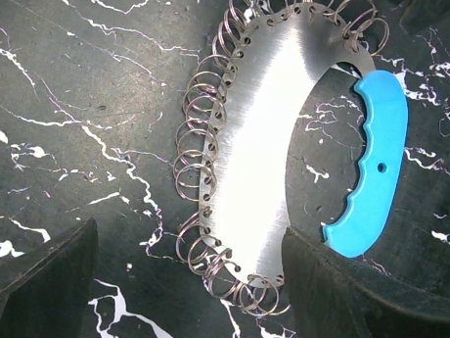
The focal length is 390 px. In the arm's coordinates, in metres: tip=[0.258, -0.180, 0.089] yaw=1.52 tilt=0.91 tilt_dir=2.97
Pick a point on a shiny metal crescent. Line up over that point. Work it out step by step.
Shiny metal crescent: pixel (260, 142)
Spot straight below the gripper: (167, 220)
Gap right in the image ≈ 0.055 m
Gap up in the image ≈ 0.045 m
Image right, in the arm's axes = (cos(yaw), sin(yaw)) = (cos(1.52), sin(1.52)) = (0.051, 0.999)
Image up, in the arm's axes = (-sin(yaw), cos(yaw)) = (-0.999, 0.051)
Move = gap right × image right + gap up × image up = 0.055 × (0.051, 0.999) + 0.045 × (-0.999, 0.051) = (-0.042, 0.057) m
Target = tip + move = (0.258, -0.180) + (-0.042, 0.057) = (0.216, -0.123) m
Length of the move = √((-0.042)² + 0.057²) = 0.071 m
Lined up already (within 0.02 m)? 0.071 ≥ 0.02, so no
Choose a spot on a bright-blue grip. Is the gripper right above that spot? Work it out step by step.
Bright-blue grip: pixel (368, 171)
Spot straight below the gripper: (167, 220)
Gap right in the image ≈ 0.122 m
Gap up in the image ≈ 0.028 m
Image right, in the arm's axes = (cos(yaw), sin(yaw)) = (cos(1.52), sin(1.52)) = (0.051, 0.999)
Image up, in the arm's axes = (-sin(yaw), cos(yaw)) = (-0.999, 0.051)
Move = gap right × image right + gap up × image up = 0.122 × (0.051, 0.999) + 0.028 × (-0.999, 0.051) = (-0.022, 0.123) m
Target = tip + move = (0.258, -0.180) + (-0.022, 0.123) = (0.236, -0.057) m
Length of the move = √((-0.022)² + 0.123²) = 0.125 m
Lined up (within 0.02 m)? 0.125 ≥ 0.02, so no
